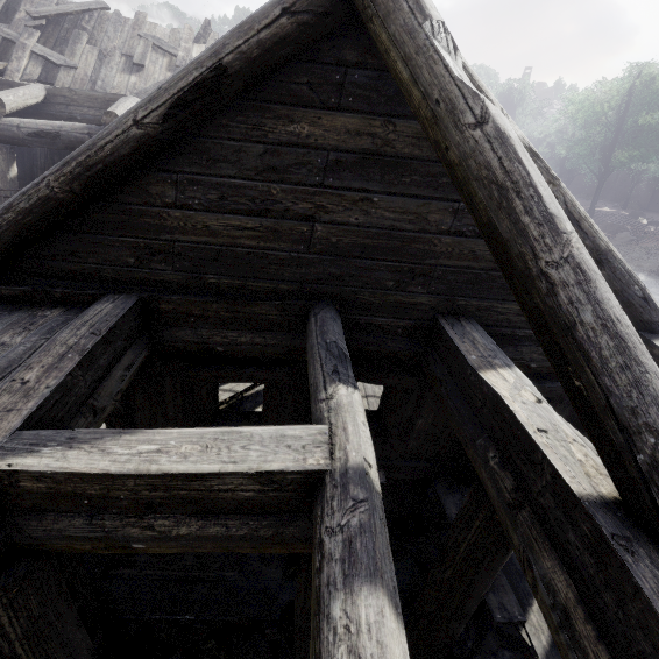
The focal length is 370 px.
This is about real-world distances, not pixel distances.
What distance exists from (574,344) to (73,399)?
357 centimetres

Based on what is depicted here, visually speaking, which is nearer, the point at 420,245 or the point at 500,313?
the point at 420,245

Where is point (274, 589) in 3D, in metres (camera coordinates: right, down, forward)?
(-0.66, 3.09, 4.36)

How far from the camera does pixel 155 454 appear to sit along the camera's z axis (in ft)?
7.13

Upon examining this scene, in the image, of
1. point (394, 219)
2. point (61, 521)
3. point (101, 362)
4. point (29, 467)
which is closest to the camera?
point (29, 467)

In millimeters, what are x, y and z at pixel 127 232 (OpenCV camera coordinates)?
(-2231, -1068, 4023)

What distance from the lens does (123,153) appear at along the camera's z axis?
11.4 ft

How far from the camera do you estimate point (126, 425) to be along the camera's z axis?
5.21 metres

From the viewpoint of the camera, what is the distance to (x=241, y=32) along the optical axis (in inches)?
124

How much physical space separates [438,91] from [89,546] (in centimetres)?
373

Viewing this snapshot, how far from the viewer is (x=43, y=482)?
2.06 m

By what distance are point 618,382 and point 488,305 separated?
2665 mm

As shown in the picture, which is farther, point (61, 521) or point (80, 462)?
point (61, 521)

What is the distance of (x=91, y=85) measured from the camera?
10588 mm

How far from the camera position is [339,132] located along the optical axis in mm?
3730

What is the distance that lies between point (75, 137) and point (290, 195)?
7.30 m

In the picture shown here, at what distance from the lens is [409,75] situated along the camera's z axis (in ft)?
8.74

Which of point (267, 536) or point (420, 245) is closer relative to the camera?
point (267, 536)

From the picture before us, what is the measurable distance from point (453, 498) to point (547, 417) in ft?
12.1

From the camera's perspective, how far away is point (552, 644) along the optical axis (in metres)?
4.34

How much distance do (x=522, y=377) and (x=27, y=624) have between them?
4.35 metres

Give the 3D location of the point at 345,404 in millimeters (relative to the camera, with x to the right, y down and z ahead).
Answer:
(108, 542, 2676)

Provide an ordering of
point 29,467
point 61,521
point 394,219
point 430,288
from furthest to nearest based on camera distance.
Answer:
point 430,288, point 394,219, point 61,521, point 29,467
